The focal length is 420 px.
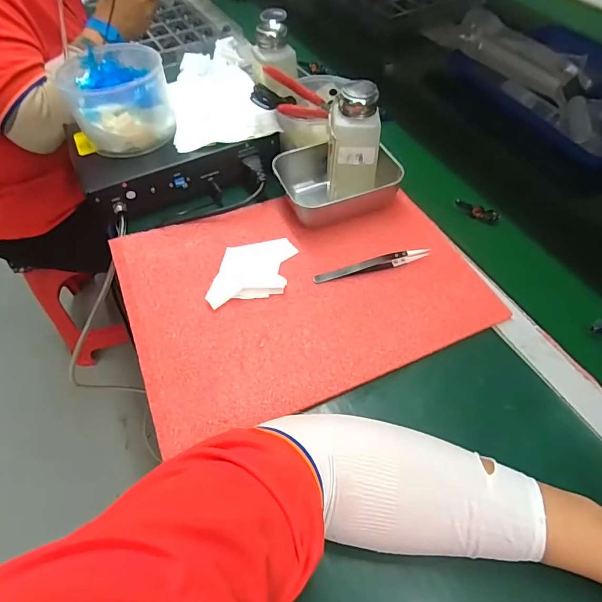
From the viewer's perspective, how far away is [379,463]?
0.278m

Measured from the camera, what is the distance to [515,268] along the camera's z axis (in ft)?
1.671

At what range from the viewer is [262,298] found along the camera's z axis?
16.96 inches

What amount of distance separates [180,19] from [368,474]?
89.3 cm

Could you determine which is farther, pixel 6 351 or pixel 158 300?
pixel 6 351

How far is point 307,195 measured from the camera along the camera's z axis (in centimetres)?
52.1

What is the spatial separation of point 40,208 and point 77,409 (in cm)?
64.4

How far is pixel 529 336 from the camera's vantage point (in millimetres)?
405

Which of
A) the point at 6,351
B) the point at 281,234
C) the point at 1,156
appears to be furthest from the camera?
the point at 6,351

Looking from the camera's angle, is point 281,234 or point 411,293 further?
point 281,234

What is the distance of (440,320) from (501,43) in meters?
0.530

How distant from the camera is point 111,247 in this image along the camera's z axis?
45.8 centimetres

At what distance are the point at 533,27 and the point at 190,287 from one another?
0.800 m

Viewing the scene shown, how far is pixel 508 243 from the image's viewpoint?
0.517 meters

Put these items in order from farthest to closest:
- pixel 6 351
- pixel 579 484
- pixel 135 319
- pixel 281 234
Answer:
pixel 6 351, pixel 281 234, pixel 135 319, pixel 579 484

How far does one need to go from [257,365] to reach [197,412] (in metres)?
0.067

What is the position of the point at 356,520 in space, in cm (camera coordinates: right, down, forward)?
(3.6, 14.3, 27.2)

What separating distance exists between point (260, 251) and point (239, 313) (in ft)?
0.268

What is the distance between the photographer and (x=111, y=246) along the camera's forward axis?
0.459 m

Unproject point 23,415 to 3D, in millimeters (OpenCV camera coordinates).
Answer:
(-739, 306, 1113)

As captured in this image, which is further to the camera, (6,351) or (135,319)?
(6,351)

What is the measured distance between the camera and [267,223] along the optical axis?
495 mm

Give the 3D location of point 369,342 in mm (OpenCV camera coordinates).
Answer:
(65, 40, 398)
